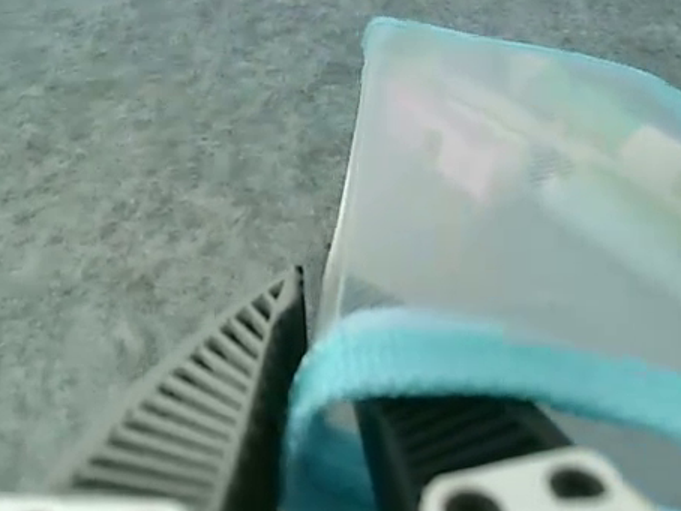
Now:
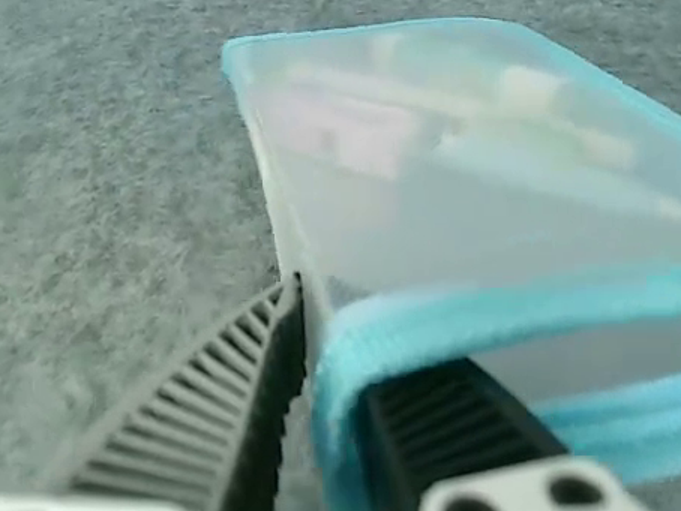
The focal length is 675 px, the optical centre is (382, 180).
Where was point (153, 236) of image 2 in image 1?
[212, 196]
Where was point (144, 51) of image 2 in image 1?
[215, 13]
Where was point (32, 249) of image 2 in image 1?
[92, 193]
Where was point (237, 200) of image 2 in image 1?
[298, 173]
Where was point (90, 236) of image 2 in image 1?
[151, 188]
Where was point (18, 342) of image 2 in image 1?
[74, 283]
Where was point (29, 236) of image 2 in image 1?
[90, 180]
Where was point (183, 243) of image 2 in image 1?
[242, 208]
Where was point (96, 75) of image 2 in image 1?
[168, 30]
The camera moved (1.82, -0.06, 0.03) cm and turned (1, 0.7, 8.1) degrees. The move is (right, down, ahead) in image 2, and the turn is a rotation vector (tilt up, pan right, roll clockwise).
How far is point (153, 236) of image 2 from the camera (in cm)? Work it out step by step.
In image 1: (212, 196)
Lens distortion: small
Corrected for the turn = (212, 196) rotated by (-1, -0.7, -8.1) degrees = (208, 232)
Parallax in x = 208 - 153 = 55 px
Pixels from centre = 208 - 382 = -174 px
Depth = (focal length × move right - pixels from centre × move ahead) / parallax = (675 × 1.82 - (-174) × 0.03) / 55 = (1228.5 - (-5.22)) / 55 = 1233.72 / 55 = 22.4 cm
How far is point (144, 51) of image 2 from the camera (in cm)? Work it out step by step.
In image 1: (215, 13)
Lens distortion: small
Corrected for the turn = (215, 13) rotated by (-1, -0.7, -8.1) degrees = (186, 51)
Parallax in x = 186 - 144 = 42 px
Pixels from centre = 186 - 382 = -196 px
Depth = (focal length × move right - pixels from centre × move ahead) / parallax = (675 × 1.82 - (-196) × 0.03) / 42 = (1228.5 - (-5.88)) / 42 = 1234.38 / 42 = 29.4 cm
